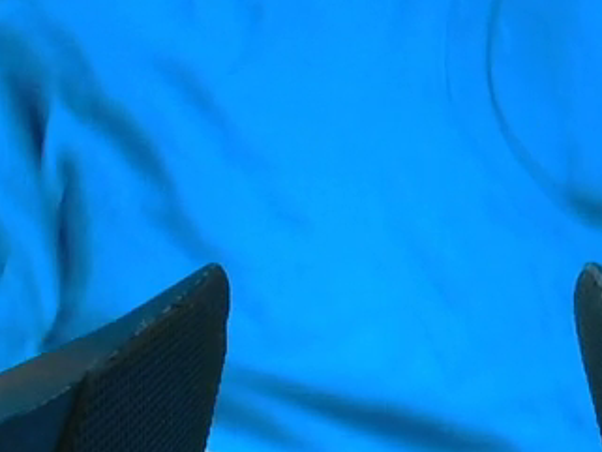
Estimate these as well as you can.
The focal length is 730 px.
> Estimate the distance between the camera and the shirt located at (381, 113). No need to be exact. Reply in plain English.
Roughly 12 inches.
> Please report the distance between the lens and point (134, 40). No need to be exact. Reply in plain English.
It's roughly 13 inches from the lens.
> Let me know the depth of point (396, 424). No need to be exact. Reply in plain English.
Somewhere near 16 inches.
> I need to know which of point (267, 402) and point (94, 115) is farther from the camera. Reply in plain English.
It would be point (267, 402).
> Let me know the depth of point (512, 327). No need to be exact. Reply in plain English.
Point (512, 327) sits about 14 inches away.
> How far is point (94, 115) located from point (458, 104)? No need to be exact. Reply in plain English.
Around 7 inches, point to point.
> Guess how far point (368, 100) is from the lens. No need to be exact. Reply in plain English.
Maybe 12 inches.
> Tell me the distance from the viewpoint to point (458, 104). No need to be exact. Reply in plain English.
The depth is 12 inches.
